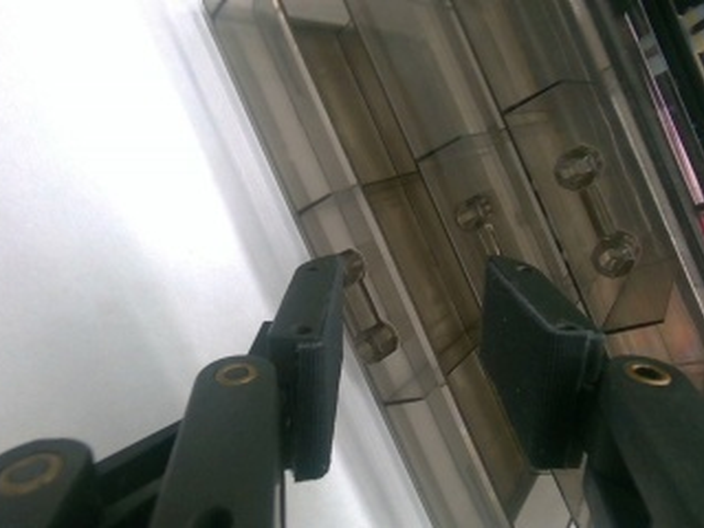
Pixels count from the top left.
> Along the viewing direction, how far away is pixel (174,168)?
A. 140 millimeters
B. 306 millimeters
C. 29 millimeters
D. 64 millimeters
A.
> Estimate the camera's range to pixel (370,282).
A. 171 millimeters
B. 78 millimeters
A.
> Distance of pixel (133,166) from camera < 170 millimeters?
A. No
B. Yes
B.
> Is pixel (108,306) nearer the camera than pixel (304,190) is?
A. No
B. Yes
B.
> Give the depth of pixel (51,262) relative to the camera.
A. 110 millimeters
B. 232 millimeters
C. 486 millimeters
D. 1021 millimeters
A.
> What's the camera depth reading for pixel (665,249)?
A. 50 millimeters
B. 78 millimeters
C. 32 millimeters
D. 123 millimeters
D.
> how far apart pixel (51,262) and pixel (304,190)
A. 85 millimeters
B. 188 millimeters
A.
